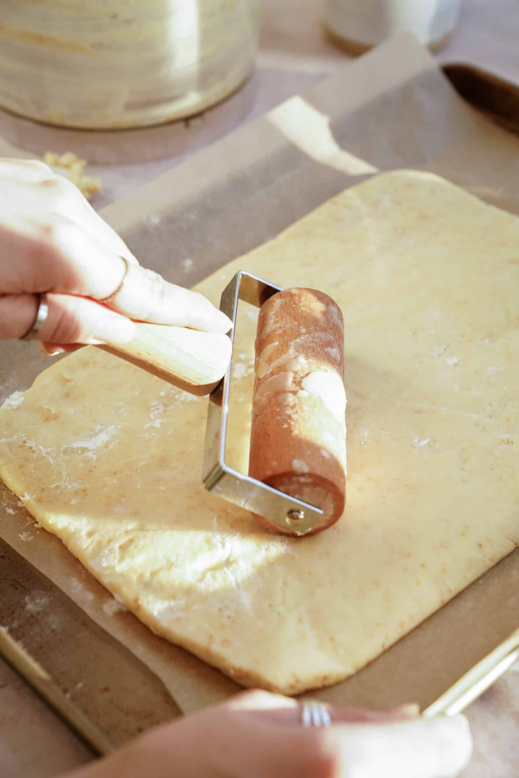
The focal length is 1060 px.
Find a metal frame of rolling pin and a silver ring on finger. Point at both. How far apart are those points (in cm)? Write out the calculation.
Metal frame of rolling pin: at (219, 433), depth: about 41.3 cm
Silver ring on finger: at (38, 318), depth: about 37.8 cm
Offset across the image: about 7.6 cm
Depth offset = 41.3 - 37.8 = 3.5 cm
Straight-line distance = sqrt(offset across the image^2 + depth offset^2) = sqrt(7.6^2 + 3.5^2) = 8.4 cm
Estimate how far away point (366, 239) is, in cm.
57.8
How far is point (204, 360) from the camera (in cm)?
42.4
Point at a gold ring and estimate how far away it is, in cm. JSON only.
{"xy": [119, 286], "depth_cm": 38.6}
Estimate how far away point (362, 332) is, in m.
0.526
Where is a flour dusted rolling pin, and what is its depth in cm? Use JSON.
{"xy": [287, 411], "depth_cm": 42.4}
